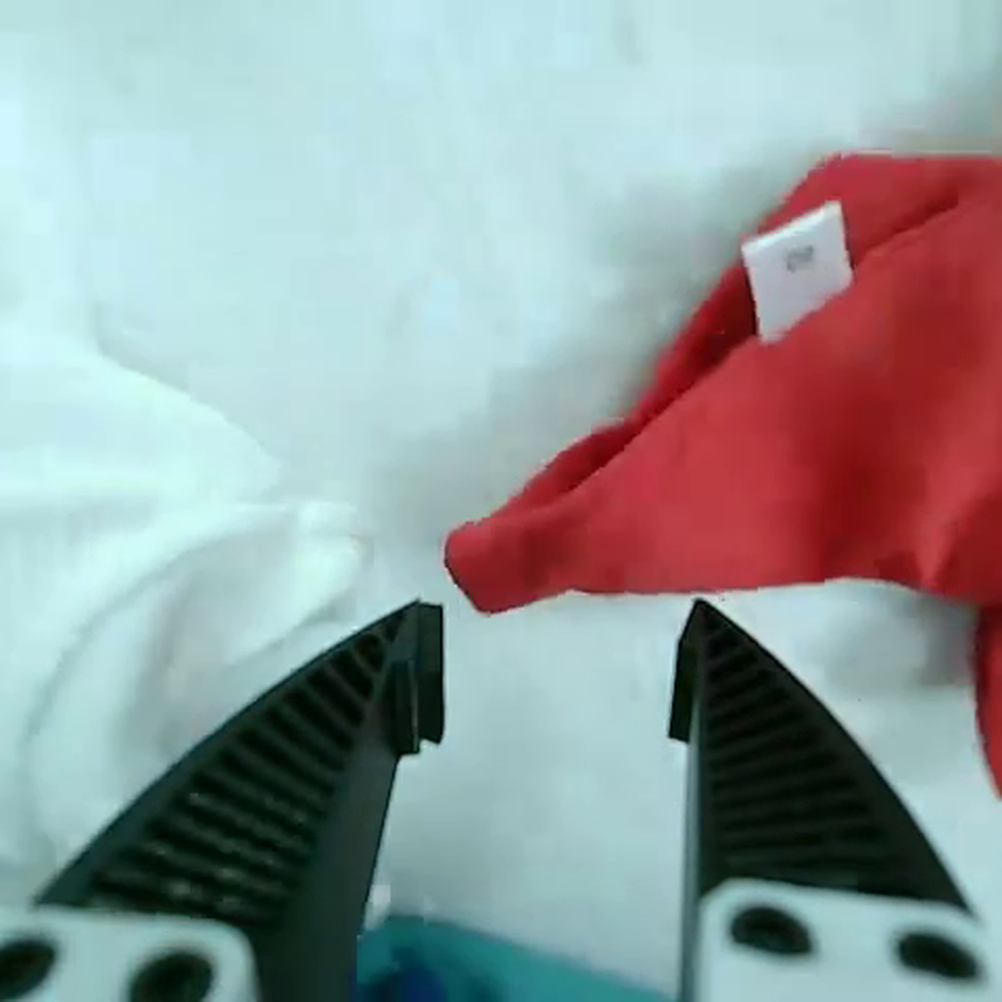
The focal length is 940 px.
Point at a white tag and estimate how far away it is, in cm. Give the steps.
Position in the image: (796, 270)
Edges: (751, 295), (846, 247)
Apparent span = √((846 − 751)² + (295 − 247)²) = 106 px
Real span ≈ 1.6 cm
Depth = focal length × real span / apparent span = 940 × 1.6 / 106 = 14.2 cm
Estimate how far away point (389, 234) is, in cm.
16.5
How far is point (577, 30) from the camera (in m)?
0.152
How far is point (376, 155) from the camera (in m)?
0.161
